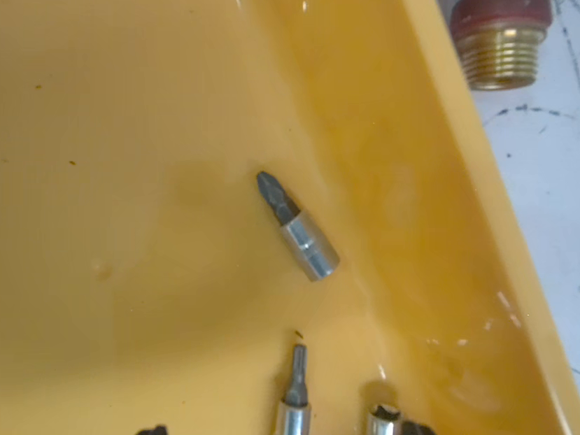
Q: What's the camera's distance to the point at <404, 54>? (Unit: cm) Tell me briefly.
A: From where the picture was taken, the point at <404, 54> is about 8 centimetres away.
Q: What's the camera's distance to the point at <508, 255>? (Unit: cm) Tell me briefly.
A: From where the picture was taken, the point at <508, 255> is about 8 centimetres away.
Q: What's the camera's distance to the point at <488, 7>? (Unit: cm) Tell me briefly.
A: From where the picture was taken, the point at <488, 7> is about 13 centimetres away.
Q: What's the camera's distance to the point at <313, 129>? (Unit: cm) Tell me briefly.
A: From where the picture was taken, the point at <313, 129> is about 14 centimetres away.
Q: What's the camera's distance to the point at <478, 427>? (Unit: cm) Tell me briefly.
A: From where the picture was taken, the point at <478, 427> is about 12 centimetres away.
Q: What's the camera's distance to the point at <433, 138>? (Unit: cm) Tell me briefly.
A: From where the picture was taken, the point at <433, 138> is about 9 centimetres away.
